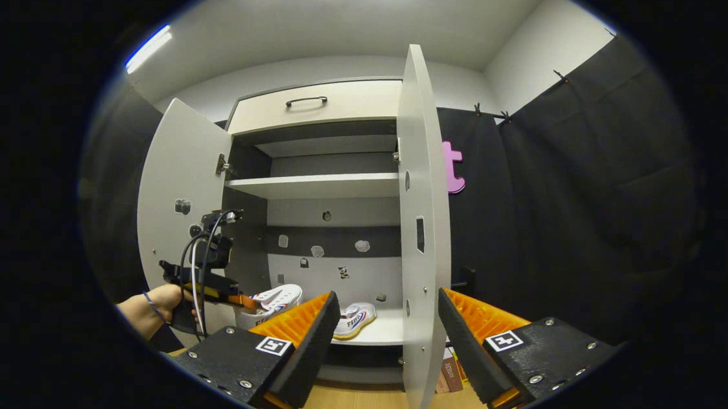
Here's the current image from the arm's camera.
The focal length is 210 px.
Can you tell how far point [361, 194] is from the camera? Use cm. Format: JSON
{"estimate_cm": 66.9}
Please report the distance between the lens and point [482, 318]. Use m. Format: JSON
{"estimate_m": 0.087}
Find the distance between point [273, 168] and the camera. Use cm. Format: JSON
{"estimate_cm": 76.4}
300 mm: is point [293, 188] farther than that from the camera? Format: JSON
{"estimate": true}
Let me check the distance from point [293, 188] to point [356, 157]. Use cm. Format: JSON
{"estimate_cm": 29.2}
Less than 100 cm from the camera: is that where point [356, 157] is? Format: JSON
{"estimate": true}
